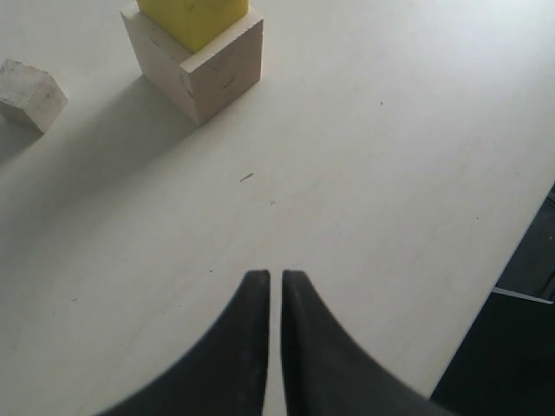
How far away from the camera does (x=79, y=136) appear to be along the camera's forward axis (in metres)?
0.376

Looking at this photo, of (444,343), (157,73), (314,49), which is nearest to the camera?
(444,343)

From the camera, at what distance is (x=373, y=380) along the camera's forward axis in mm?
68

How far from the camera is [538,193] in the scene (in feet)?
1.266

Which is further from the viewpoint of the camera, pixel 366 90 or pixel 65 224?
pixel 366 90

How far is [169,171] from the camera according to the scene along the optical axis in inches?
14.54

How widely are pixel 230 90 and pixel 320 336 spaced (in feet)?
1.060

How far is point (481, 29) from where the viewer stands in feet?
1.484

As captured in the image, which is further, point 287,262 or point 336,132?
point 336,132

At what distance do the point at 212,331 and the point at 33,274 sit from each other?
30.4cm

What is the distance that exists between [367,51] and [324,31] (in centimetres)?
4.8

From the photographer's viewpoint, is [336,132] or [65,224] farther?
[336,132]

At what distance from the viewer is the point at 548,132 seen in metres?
0.410

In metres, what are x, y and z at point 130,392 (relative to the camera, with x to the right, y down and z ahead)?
(-0.103, 0.144, 0.305)

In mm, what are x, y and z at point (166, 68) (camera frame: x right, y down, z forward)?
(-86, -96, 339)

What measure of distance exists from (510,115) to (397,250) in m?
0.183

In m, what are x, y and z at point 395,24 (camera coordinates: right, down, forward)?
(0.124, -0.171, 0.447)

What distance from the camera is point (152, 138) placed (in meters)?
0.380

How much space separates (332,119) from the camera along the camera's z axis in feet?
1.311

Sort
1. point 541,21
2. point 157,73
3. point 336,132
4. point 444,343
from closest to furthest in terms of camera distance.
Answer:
1. point 444,343
2. point 157,73
3. point 336,132
4. point 541,21

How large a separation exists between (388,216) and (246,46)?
0.186 metres

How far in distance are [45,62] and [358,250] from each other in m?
0.333

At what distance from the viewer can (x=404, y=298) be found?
1.124ft
